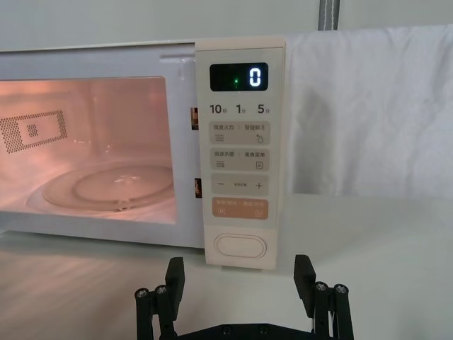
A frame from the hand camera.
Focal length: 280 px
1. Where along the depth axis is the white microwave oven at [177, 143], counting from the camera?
28.2cm
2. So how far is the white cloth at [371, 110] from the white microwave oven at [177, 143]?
45.6cm
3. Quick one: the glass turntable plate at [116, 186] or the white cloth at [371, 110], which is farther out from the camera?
the white cloth
